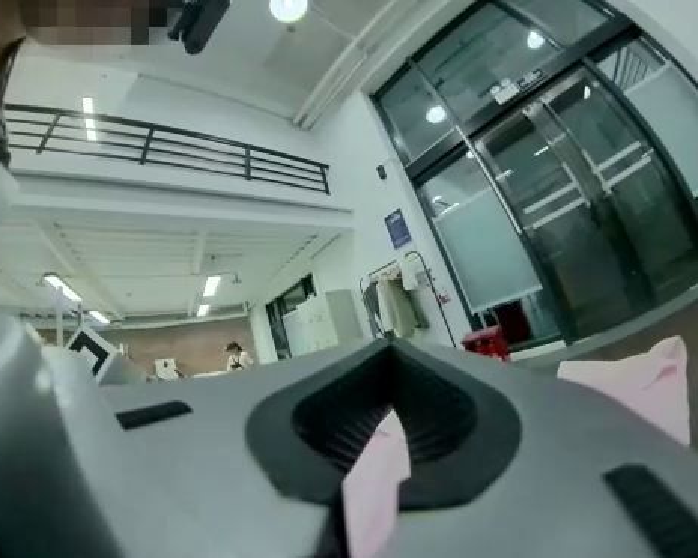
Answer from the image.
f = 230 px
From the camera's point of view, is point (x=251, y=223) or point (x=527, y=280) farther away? Probably point (x=251, y=223).
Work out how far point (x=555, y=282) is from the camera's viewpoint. It's roughly 1.67 m from the lens.
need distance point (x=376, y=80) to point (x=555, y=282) Roughly 3.92 m.
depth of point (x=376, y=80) The camera is 2.84 m from point (x=376, y=80).
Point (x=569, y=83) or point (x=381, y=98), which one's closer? I'd say point (x=569, y=83).
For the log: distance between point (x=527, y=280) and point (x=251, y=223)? Best guess: 3.05 m.
